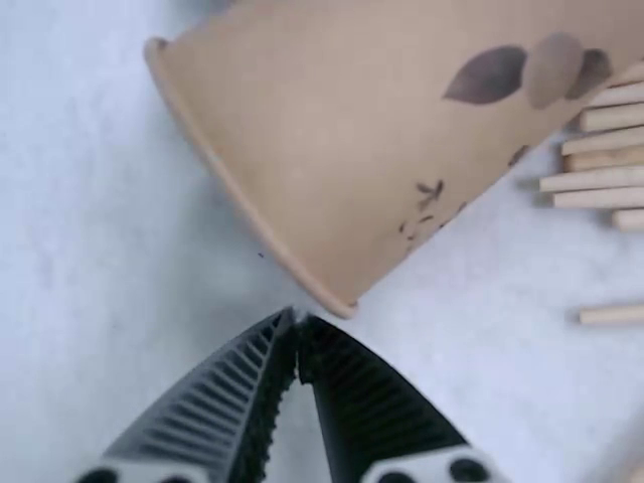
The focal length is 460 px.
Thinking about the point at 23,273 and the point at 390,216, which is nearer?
the point at 390,216

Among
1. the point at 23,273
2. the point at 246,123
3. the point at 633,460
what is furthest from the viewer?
the point at 23,273

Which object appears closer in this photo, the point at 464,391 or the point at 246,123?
the point at 246,123

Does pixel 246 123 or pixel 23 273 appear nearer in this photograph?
pixel 246 123

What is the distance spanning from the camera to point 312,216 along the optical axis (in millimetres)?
79

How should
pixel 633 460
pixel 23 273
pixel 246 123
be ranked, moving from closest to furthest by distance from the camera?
pixel 246 123, pixel 633 460, pixel 23 273

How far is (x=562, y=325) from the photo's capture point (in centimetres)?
11.6

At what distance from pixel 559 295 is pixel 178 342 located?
10.8 cm

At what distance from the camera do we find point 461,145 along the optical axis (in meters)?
0.082

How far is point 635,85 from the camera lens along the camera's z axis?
0.107 meters

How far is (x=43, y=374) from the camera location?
0.500 feet

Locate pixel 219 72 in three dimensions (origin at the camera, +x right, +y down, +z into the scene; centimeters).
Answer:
(-1.5, -2.7, 7.7)

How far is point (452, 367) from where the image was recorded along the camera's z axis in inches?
4.81

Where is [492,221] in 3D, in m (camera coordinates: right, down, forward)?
(0.048, -0.004, 0.121)

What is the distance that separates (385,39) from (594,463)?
0.369ft

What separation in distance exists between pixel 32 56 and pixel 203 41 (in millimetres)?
113

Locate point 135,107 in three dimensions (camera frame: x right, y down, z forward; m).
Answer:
(-0.056, -0.041, 0.147)

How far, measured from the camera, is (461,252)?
122mm

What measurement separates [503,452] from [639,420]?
33mm

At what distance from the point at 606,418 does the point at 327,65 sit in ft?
0.354

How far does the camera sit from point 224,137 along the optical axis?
0.076m

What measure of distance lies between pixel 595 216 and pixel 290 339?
0.272ft

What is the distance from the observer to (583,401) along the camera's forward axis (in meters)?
0.114
